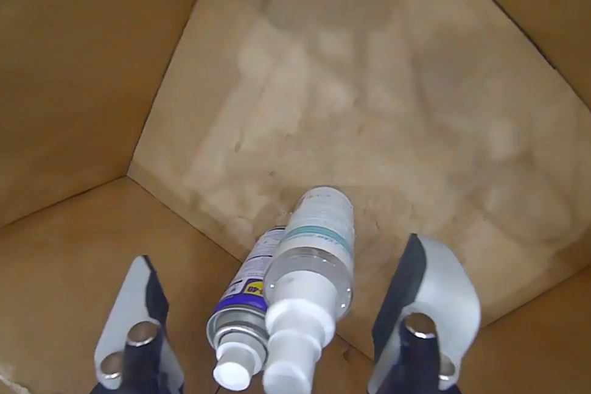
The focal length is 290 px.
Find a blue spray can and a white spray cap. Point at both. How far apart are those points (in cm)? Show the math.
Blue spray can: at (244, 293), depth ≈ 15.6 cm
White spray cap: at (302, 316), depth ≈ 10.6 cm
Difference in the image plane ≈ 2.8 cm
Depth difference = 15.6 - 10.6 = 5.0 cm
Distance = √(difference in the image plane² + depth difference²) = √(2.8² + 5.0²) = 5.7 cm
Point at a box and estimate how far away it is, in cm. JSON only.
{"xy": [60, 95], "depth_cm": 12.7}
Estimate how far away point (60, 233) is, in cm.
16.8
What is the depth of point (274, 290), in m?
0.116
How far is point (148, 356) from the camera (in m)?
0.075
